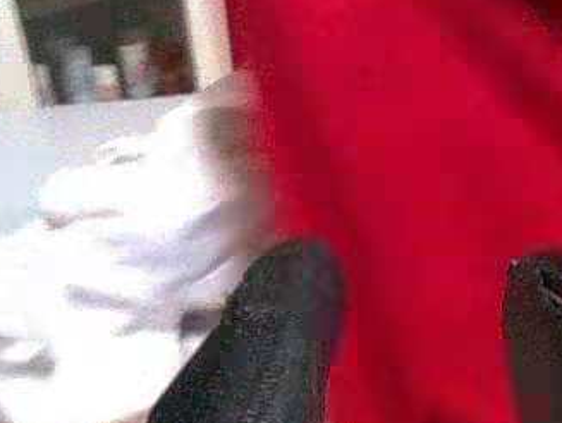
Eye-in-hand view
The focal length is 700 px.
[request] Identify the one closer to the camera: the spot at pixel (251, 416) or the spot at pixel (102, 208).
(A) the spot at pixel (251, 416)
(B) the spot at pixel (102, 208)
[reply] A
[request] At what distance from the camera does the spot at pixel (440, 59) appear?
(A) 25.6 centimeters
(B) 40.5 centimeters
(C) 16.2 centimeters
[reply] C
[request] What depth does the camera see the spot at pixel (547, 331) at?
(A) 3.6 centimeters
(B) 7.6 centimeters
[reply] B
